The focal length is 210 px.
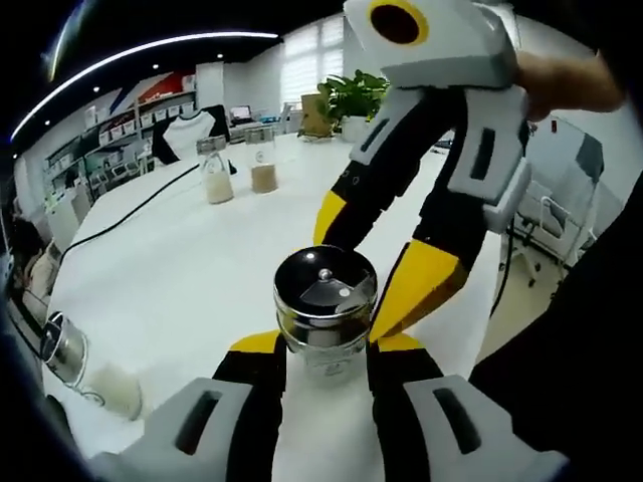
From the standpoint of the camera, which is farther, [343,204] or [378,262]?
[378,262]

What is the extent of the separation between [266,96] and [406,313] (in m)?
4.953

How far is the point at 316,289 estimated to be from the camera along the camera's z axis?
0.079 m

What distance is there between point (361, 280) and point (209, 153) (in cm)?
34.4

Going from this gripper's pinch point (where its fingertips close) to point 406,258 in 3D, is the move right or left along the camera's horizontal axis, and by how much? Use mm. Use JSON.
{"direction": "right", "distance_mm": 30}

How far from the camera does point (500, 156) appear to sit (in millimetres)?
52

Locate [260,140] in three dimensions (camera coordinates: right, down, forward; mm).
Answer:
(-120, -175, 331)

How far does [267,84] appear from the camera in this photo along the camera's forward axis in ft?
11.457

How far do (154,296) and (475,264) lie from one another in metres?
0.382

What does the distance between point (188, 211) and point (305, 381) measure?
0.358 m

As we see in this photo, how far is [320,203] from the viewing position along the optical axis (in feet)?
1.143

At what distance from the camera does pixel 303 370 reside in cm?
12.9

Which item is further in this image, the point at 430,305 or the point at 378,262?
the point at 378,262

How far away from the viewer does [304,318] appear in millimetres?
72

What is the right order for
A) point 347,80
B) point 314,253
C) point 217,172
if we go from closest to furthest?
point 314,253, point 217,172, point 347,80

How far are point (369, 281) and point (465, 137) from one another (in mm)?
72

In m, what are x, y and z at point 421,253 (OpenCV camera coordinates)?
(0.032, 0.005, 0.068)

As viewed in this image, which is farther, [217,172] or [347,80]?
[347,80]

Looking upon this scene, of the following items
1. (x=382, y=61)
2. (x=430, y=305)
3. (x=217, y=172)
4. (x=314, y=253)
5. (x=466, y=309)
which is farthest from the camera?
(x=382, y=61)

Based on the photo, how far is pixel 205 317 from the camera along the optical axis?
0.518 feet

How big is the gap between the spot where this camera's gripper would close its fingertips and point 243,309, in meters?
0.087

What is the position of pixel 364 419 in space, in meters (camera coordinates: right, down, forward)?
(0.023, 0.114, 0.097)

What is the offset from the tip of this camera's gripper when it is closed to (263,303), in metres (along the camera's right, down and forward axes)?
(-0.056, 0.007, 0.053)

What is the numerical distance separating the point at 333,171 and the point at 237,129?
278.0 cm

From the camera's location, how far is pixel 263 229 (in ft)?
0.918

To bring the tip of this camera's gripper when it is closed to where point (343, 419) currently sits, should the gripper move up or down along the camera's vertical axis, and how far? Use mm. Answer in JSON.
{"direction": "down", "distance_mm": 63}

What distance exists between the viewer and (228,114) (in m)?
2.518
